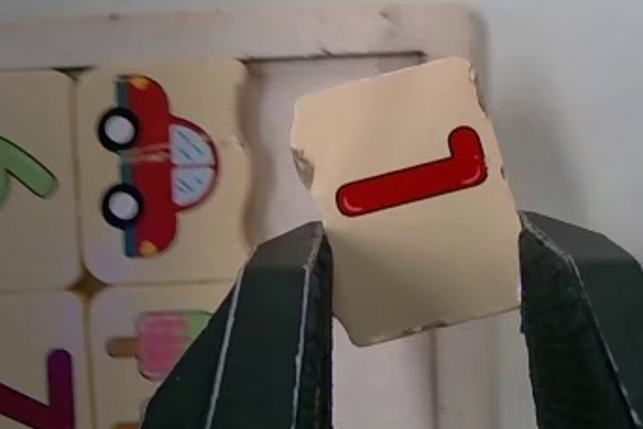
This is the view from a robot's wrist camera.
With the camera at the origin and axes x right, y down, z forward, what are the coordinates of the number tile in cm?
0.6, -0.6, 9.9

